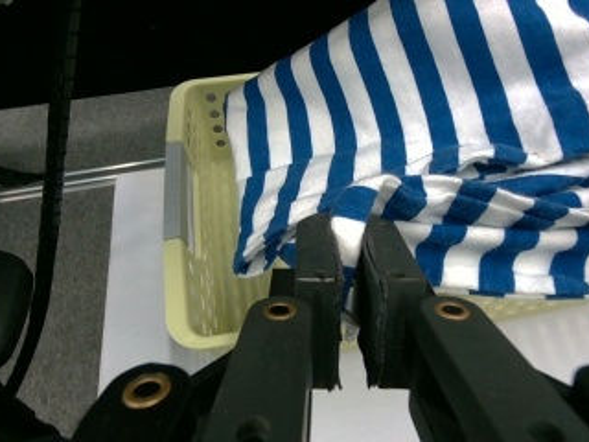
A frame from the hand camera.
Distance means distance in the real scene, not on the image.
Q: If I drew a straight line from the spot at column 41, row 343 to the spot at column 577, row 161, how long would it be? Roughly is fine.
A: They're about 44 inches apart.
Q: What is the depth value of the spot at column 15, row 323? Roughly is fine.
A: 10 inches from the camera.
Q: Where along the depth axis is the spot at column 527, row 315, counting from the camera? Roughly is fine.
A: The depth is 11 inches.
Q: Depth to the spot at column 4, row 395, please. Roughly is fine.
A: The spot at column 4, row 395 sits about 15 inches away.
Q: From the spot at column 4, row 395, how far is the spot at column 15, row 323? Roughly is fine.
A: Somewhere around 7 inches.
Q: Give the depth of the spot at column 455, row 212 relative to the camera. Roughly is fine.
A: 5 inches, roughly.
Q: What's the distance from my viewpoint to the spot at column 41, row 343? Roughly is fine.
A: It's about 37 inches away.
